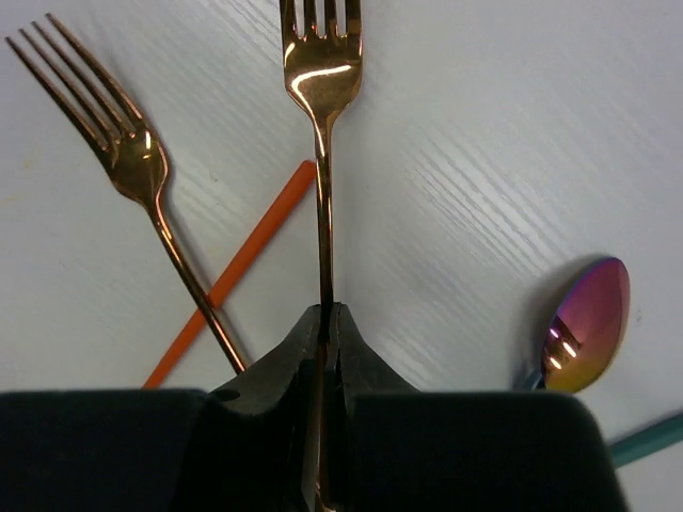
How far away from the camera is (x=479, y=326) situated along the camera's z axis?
0.17 metres

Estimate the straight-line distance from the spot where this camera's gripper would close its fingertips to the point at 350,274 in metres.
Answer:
0.02

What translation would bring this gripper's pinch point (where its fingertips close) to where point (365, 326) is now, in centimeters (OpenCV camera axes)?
(1.4, 0.8, 2.0)

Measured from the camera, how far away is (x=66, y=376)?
7.15 inches

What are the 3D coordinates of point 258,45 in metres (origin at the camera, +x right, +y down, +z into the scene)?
(-0.028, -0.072, 0.141)

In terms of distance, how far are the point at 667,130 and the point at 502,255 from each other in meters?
0.07

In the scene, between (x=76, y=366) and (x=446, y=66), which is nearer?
(x=446, y=66)

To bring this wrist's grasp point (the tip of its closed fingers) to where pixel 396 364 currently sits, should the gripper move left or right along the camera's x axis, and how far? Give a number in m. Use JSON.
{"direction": "right", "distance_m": 0.027}

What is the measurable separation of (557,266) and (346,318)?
0.09 meters

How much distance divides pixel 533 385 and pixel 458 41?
0.423ft

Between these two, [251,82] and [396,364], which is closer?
[251,82]

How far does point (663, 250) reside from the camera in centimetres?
15.5

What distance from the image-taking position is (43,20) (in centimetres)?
14.1

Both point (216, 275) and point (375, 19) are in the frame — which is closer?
point (375, 19)

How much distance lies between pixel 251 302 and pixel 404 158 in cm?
8.1

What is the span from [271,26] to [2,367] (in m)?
0.18

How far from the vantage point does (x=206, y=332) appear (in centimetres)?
17.2

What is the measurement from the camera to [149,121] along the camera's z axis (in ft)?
0.49

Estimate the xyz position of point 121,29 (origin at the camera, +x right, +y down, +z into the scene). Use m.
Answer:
(-0.075, -0.078, 0.141)

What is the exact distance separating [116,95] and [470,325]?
0.507 ft

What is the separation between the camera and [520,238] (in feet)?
0.51

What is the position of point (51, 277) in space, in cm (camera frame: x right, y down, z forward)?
(-11.8, 0.8, 16.8)

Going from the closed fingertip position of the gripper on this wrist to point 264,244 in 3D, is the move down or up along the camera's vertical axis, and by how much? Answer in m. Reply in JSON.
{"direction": "up", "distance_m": 0.025}

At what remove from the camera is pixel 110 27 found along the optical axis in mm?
141

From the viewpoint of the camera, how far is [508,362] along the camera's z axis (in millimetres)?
171
